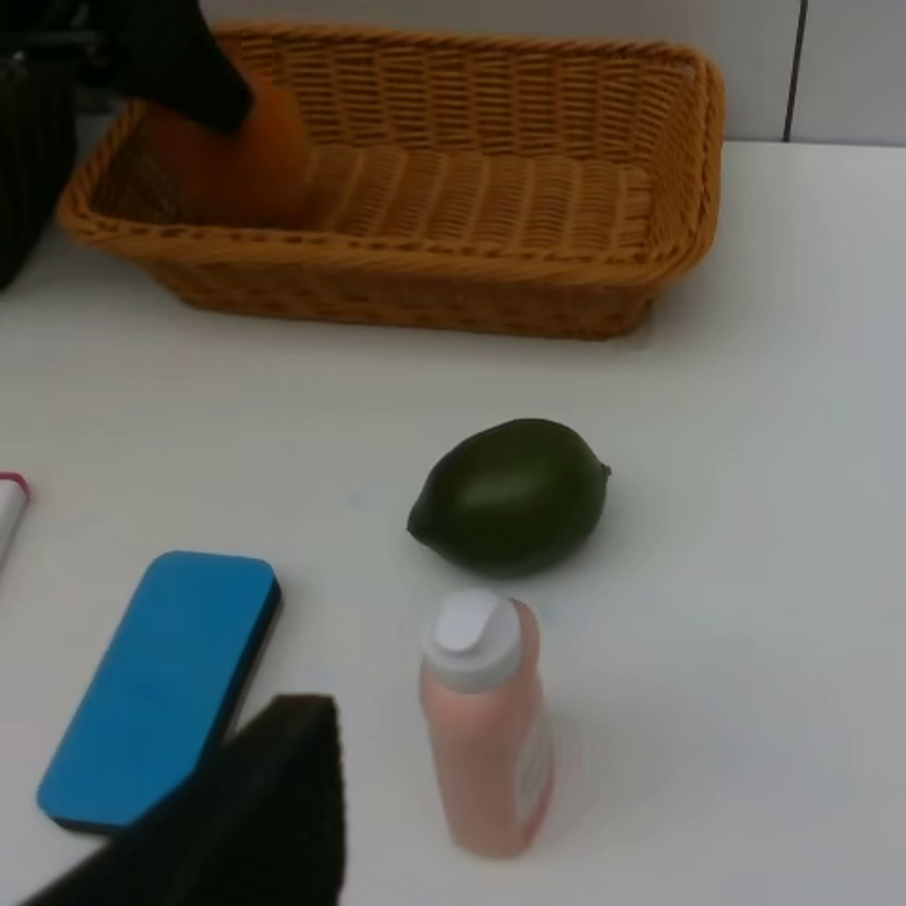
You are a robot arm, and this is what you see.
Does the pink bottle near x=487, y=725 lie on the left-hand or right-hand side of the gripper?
left

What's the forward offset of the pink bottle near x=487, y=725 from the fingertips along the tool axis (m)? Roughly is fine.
0.16m

